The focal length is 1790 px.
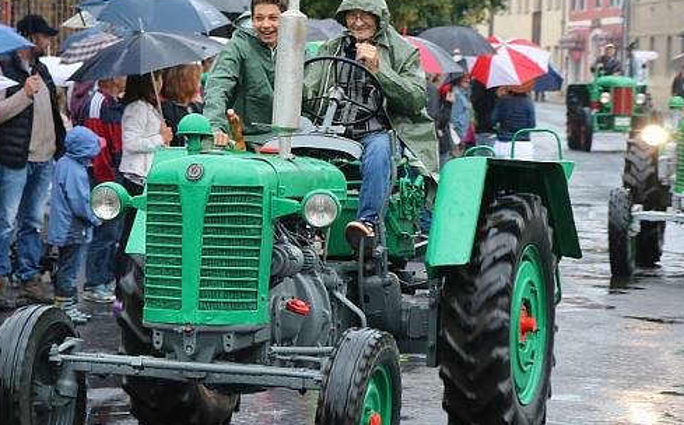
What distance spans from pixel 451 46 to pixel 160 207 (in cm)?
1608

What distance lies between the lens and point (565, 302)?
14.5 m

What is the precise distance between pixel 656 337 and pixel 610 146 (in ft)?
98.3

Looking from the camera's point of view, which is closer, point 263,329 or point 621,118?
point 263,329

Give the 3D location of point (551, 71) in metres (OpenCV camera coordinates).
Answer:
(3.05, -2.04, 26.13)

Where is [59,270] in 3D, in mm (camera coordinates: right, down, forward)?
(-2124, 436, 13461)

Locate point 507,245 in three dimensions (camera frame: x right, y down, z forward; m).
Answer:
(0.76, 0.15, 8.25)

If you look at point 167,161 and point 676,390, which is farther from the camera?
point 676,390

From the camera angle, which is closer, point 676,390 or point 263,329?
point 263,329

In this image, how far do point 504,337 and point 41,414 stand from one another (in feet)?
6.97

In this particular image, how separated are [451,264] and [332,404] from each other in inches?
60.2

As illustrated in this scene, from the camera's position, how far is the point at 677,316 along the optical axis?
44.8 ft

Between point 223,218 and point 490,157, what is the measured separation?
5.79 feet

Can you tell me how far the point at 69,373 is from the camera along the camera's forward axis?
7.33 meters

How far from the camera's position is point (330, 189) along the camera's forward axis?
7997 millimetres

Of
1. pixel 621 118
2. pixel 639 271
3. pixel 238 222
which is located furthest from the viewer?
pixel 621 118

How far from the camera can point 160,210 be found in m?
7.33

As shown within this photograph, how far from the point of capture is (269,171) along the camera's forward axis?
24.1 feet

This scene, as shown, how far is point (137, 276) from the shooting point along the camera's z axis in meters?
7.82

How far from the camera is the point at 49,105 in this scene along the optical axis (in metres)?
13.8

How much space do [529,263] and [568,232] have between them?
2.54 ft

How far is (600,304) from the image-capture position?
14396 mm

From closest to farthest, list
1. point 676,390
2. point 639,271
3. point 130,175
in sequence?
1. point 676,390
2. point 130,175
3. point 639,271
